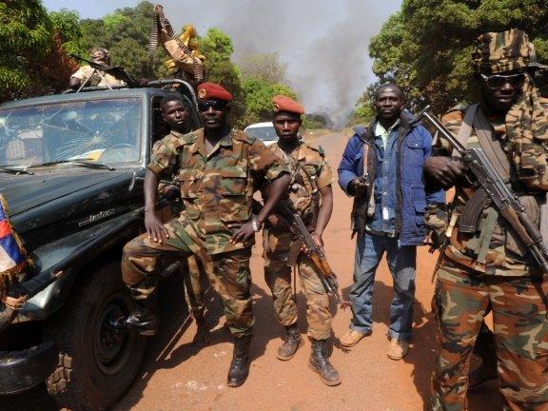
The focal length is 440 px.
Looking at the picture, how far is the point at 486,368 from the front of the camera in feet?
9.15

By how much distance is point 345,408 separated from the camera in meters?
2.68

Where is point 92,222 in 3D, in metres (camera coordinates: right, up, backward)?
(-1.12, -0.10, -2.62)

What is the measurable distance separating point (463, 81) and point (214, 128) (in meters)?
17.2

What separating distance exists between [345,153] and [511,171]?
1437 millimetres

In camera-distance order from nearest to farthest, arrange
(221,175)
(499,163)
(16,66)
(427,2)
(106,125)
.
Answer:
(499,163) → (221,175) → (106,125) → (16,66) → (427,2)

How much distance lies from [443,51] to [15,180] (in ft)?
62.9

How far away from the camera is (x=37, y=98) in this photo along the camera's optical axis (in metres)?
3.60

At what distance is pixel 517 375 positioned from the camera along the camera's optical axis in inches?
82.7

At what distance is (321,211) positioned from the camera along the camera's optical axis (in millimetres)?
3098

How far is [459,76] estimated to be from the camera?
1726cm

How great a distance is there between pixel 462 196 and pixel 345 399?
1.45m

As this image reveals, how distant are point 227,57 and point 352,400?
33487 mm

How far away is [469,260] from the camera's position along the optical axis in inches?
83.3

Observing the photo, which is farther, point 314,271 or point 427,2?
point 427,2

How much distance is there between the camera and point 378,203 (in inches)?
126

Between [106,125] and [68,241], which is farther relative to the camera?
[106,125]

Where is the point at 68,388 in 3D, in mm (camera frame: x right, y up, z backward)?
(-1115, -996, -2302)

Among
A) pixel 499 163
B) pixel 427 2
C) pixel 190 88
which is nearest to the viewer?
pixel 499 163

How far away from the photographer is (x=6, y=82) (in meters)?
6.65

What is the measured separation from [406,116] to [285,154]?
884 mm

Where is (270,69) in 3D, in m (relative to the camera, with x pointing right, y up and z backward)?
(-0.48, 16.94, -54.70)
